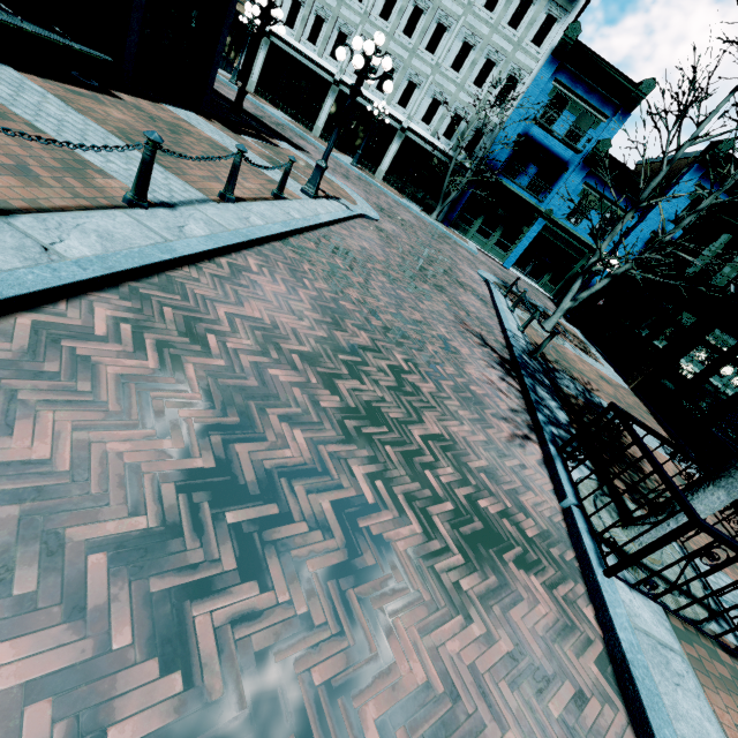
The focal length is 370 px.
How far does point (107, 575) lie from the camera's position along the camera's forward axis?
5.79 ft

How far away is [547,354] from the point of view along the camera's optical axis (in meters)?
10.4

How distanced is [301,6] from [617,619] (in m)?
30.8

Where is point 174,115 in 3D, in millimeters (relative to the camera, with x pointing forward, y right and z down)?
(8688, -4575, -5959)

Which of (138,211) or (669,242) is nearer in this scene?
(138,211)

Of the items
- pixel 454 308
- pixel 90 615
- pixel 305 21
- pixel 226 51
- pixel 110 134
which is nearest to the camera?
pixel 90 615

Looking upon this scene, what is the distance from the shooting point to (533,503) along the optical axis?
14.0 feet

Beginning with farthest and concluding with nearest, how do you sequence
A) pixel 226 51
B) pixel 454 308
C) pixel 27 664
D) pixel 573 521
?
pixel 226 51
pixel 454 308
pixel 573 521
pixel 27 664

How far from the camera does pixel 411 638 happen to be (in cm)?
231

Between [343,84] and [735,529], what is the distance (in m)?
27.6

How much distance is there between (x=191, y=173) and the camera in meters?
6.30

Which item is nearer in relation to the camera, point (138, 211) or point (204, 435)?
point (204, 435)

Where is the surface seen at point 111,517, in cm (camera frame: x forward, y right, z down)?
(196, -137, 79)

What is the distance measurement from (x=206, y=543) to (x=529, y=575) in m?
2.79

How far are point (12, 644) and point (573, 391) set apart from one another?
31.4 ft

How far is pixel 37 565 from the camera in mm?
1663

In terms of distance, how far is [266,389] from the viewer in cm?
336

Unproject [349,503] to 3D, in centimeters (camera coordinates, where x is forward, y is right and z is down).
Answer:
(287, -15, 104)

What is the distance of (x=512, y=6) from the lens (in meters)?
20.1

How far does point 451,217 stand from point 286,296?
2246cm

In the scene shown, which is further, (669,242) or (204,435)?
(669,242)

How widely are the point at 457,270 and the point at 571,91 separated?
613 inches

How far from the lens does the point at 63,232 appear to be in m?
3.29
